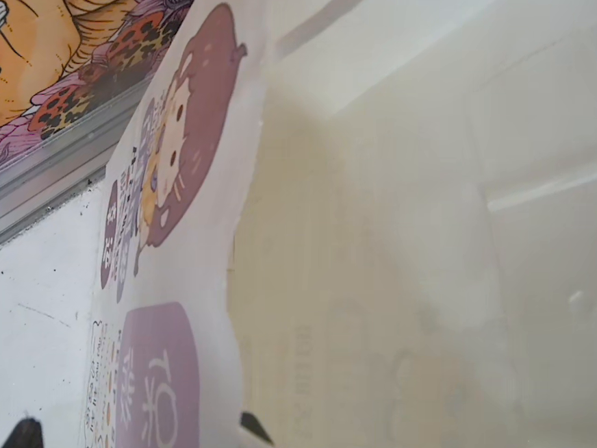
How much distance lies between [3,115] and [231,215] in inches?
10.31

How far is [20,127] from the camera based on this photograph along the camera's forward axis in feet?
1.012

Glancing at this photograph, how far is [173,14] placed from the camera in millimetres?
348

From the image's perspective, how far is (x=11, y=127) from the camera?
298 mm

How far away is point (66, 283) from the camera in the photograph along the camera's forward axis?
0.313m

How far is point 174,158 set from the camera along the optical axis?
144 mm

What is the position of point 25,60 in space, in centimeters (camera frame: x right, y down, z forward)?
(-16.0, -9.2, 23.9)

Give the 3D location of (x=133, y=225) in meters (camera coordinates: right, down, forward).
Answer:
(-0.071, 0.001, 0.193)

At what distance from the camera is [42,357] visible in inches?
11.58

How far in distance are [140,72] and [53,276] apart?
0.196 metres

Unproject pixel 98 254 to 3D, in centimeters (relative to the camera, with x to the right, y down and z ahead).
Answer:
(-14.6, 2.3, 32.1)

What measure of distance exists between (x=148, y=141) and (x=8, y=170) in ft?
0.717

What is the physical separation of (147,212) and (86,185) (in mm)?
212

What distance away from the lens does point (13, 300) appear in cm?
29.1

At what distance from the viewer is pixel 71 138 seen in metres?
0.363

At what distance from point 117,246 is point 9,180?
0.521 feet

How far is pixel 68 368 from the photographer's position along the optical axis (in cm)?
30.2
